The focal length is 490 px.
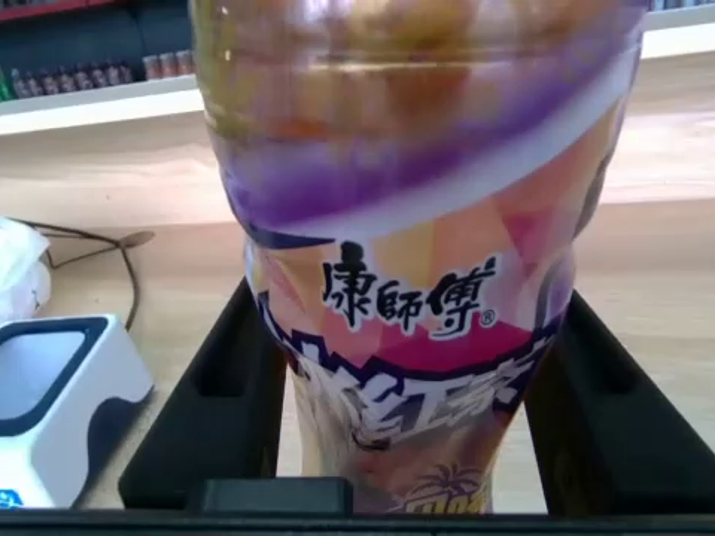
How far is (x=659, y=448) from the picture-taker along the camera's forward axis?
2.74 inches

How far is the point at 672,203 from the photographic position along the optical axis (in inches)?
18.74

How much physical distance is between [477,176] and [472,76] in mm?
12

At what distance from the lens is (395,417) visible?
0.273 feet

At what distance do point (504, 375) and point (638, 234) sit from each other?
0.462 metres

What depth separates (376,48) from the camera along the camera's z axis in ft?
0.177

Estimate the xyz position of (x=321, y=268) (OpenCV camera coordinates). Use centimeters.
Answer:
(-0.5, 0.0, 7.0)

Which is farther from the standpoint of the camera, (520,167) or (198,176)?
(198,176)

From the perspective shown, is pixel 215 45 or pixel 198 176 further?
pixel 198 176

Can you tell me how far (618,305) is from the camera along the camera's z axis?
1.290 feet

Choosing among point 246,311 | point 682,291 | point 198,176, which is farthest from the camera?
point 198,176

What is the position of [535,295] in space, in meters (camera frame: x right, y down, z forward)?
(0.027, 0.004, 0.075)

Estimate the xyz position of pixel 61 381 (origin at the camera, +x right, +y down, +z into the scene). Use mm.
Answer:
(-173, 67, 290)

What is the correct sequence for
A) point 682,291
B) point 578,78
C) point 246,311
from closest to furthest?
point 578,78 < point 246,311 < point 682,291

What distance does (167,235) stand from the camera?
641 mm

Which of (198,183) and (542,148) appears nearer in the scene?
(542,148)

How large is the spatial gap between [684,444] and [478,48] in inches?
2.46

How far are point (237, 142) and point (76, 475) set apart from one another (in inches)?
11.50

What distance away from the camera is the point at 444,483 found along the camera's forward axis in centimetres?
9.6

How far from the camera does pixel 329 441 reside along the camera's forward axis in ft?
0.307

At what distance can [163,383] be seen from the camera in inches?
14.87
